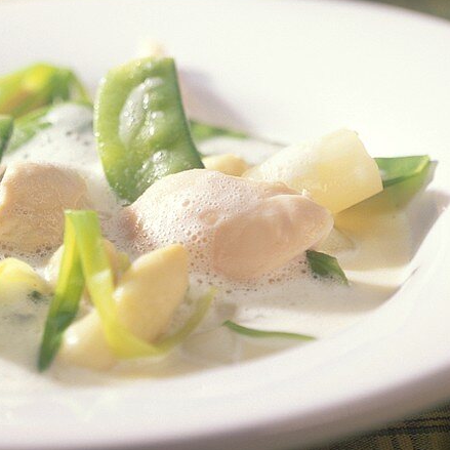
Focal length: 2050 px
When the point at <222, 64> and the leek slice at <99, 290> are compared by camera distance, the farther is the point at <222, 64>.
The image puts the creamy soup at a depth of 52.5 cm.
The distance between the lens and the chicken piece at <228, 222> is 51.1 cm.
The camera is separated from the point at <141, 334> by 48.4 cm.
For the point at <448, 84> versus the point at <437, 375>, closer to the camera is the point at <437, 375>.
